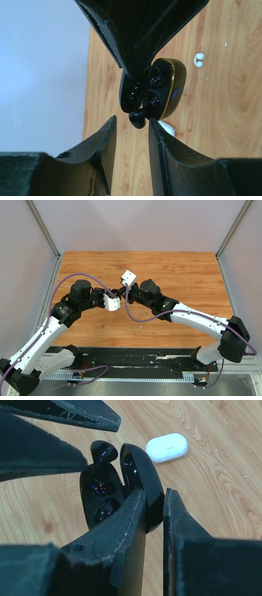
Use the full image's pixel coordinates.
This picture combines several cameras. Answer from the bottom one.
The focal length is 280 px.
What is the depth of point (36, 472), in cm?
13.4
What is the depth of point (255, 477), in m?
0.45
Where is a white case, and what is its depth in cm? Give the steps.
Location: (166, 447)
Opposite edges: (163, 435), (170, 459)
Apparent size = √((170 - 163)² + (459 - 435)²) = 25 px
True size ≈ 3.9 cm
Distance from the camera = focal length × true size / apparent size = 280 × 3.9 / 25 = 43.7 cm
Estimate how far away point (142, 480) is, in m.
0.14
